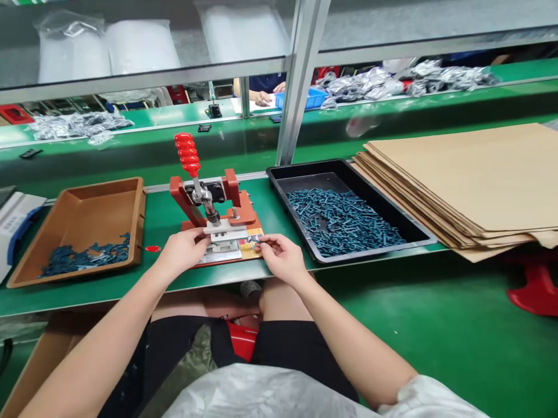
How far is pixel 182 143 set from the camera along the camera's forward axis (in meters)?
0.176

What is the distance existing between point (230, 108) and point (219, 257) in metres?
1.162

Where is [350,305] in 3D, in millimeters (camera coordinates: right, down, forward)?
(376, 704, 1119)

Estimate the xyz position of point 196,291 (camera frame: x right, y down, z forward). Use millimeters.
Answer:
(-269, 361, 550)

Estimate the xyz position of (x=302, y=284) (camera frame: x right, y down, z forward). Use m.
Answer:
(0.039, 0.177, 0.341)

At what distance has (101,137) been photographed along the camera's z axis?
2.428 ft

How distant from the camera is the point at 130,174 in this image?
89.6 cm

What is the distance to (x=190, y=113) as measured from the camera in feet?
9.446

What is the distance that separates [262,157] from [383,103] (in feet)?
2.536

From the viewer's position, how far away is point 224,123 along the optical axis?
1.019m

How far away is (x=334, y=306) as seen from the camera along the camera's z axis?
343 mm

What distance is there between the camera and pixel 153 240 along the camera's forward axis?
0.424 m

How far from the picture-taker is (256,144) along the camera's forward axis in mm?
1142

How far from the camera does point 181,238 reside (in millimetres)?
299

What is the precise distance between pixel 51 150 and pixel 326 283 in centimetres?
176.1

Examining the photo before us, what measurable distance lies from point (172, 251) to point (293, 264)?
8.69 inches

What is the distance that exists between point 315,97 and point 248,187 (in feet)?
2.962
